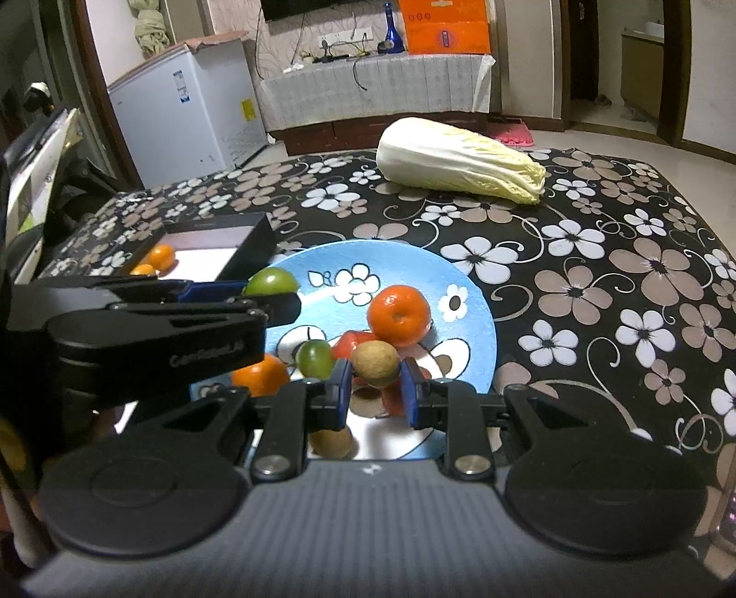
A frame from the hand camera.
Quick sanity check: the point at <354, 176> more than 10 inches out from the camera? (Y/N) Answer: Y.
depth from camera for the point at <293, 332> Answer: About 10.3 inches.
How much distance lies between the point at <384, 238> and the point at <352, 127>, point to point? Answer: About 62.4 inches.
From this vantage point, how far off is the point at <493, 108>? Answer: About 68.0 inches.
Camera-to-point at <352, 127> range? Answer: About 67.6 inches.
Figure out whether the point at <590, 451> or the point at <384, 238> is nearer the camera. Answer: The point at <590, 451>.
